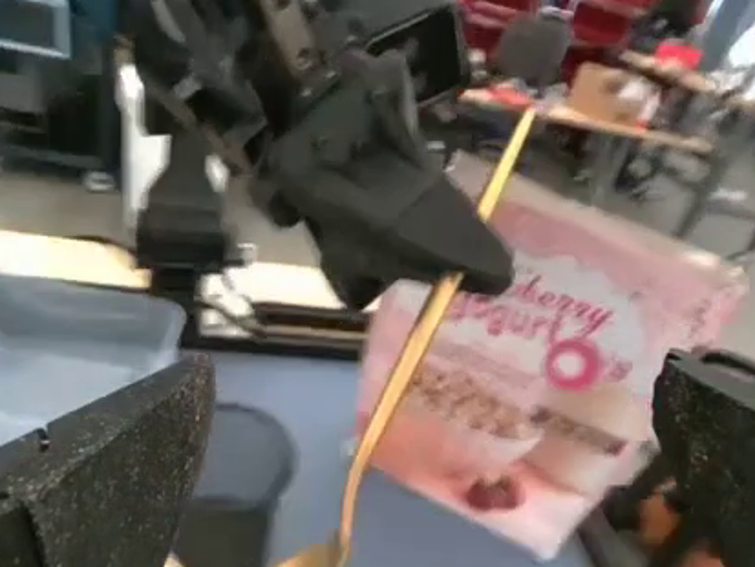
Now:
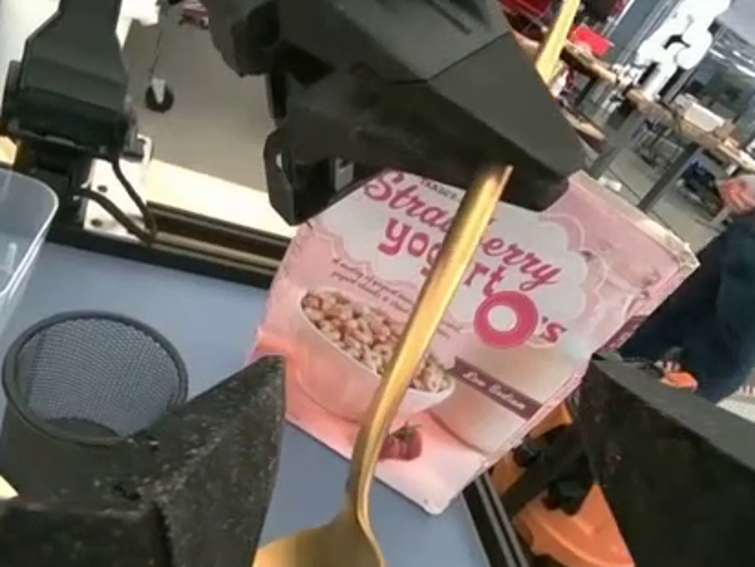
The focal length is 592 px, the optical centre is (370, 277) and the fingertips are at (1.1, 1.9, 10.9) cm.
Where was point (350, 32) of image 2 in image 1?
[330, 209]
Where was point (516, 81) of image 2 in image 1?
[449, 213]
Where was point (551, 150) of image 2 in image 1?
[483, 260]
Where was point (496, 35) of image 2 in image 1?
[432, 182]
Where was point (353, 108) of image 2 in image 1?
[356, 247]
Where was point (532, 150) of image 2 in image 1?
[467, 263]
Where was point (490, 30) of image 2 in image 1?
[430, 176]
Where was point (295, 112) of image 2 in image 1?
[326, 250]
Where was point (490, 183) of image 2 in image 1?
[448, 283]
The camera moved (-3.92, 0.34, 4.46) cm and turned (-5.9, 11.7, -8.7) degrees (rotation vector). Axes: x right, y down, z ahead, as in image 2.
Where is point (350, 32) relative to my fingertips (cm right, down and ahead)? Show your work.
Match in image 1: (330, 209)
Lens distortion: small
Corrected for the turn = (330, 209) rotated by (5.9, -11.7, 8.7) degrees = (220, 128)
Shift in x = 220 - 350 = -130 px
Pixels from centre = 220 - 370 = -150 px
Depth = (focal length * move right - pixels from centre * move ahead) / shift = (592 * (-3.92) - (-150) * 4.46) / (-130) = (-2320.64 - (-669)) / (-130) = -1651.64 / (-130) = 12.7 cm
Right of the camera = (x - centre x) * depth / focal length = (350 - 370) * 12.7 / 592 = -0.4 cm
Down from the camera = (y - centre y) * depth / focal length = (32 - 277) * 12.7 / 592 = -5.3 cm
Offset = (right, down, depth) - fingertips = (-0.4, -5.3, 12.7) - (1.1, 1.9, 10.9) = (-1.5, -7.2, 1.8) cm
Would the fingertips close on that exact spot? no
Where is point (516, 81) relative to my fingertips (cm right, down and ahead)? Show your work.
Match in image 1: (449, 213)
Lens distortion: small
Corrected for the turn = (449, 213) rotated by (5.9, -11.7, 8.7) degrees = (342, 155)
Shift in x = 342 - 516 = -174 px
Pixels from centre = 342 - 370 = -28 px
Depth = (focal length * move right - pixels from centre * move ahead) / shift = (592 * (-3.92) - (-28) * 4.46) / (-174) = (-2320.64 - (-124.88)) / (-174) = -2195.76 / (-174) = 12.6 cm
Right of the camera = (x - centre x) * depth / focal length = (516 - 370) * 12.6 / 592 = 3.1 cm
Down from the camera = (y - centre y) * depth / focal length = (81 - 277) * 12.6 / 592 = -4.2 cm
Offset = (right, down, depth) - fingertips = (3.1, -4.2, 12.6) - (1.1, 1.9, 10.9) = (2.0, -6.1, 1.7) cm
Would the fingertips close on that exact spot? no
